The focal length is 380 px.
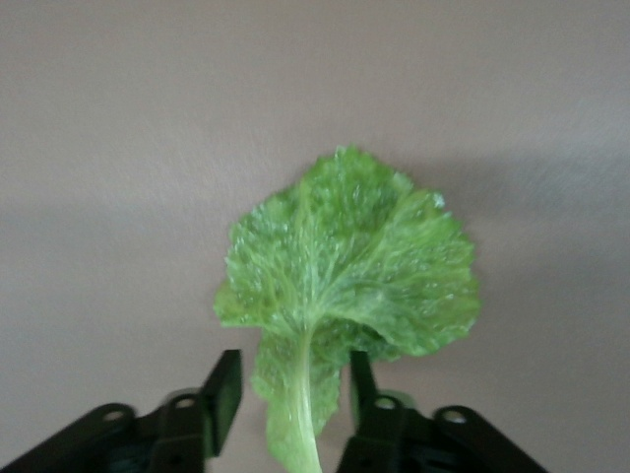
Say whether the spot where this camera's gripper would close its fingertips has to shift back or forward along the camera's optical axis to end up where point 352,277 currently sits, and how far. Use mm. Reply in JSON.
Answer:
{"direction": "forward", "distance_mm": 23}

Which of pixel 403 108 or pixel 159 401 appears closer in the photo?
pixel 403 108

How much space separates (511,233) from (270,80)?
0.146 metres

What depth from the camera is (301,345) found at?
194mm

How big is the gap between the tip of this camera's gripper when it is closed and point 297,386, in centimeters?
3.5

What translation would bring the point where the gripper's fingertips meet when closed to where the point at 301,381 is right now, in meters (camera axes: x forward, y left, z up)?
(0.031, -0.002, -0.010)

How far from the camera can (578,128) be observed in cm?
18.5

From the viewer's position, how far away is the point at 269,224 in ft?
0.659

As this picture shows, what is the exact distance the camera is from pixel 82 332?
0.223m

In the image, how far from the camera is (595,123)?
0.604ft

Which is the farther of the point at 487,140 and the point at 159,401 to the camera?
the point at 159,401

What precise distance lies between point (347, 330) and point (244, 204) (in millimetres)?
86

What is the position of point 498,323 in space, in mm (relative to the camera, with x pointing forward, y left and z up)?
(201, -96, -44)

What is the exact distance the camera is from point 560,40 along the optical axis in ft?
0.593

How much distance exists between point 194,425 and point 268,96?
0.156 meters

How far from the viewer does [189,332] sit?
21.7cm

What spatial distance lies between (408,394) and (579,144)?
6.15 inches

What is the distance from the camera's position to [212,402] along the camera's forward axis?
0.399ft

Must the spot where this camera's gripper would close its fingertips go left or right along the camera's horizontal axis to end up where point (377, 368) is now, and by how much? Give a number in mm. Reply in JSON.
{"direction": "right", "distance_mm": 43}

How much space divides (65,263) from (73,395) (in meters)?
0.081

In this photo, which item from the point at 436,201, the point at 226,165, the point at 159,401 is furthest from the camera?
the point at 159,401

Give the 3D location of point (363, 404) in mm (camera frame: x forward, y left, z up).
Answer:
(120, -14, -52)

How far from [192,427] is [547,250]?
18.3 centimetres

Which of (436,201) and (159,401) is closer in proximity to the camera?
(436,201)

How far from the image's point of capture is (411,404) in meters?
0.197

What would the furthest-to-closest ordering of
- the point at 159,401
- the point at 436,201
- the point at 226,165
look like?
1. the point at 159,401
2. the point at 226,165
3. the point at 436,201

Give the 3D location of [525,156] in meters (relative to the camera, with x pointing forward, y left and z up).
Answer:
(0.189, -0.103, 0.042)
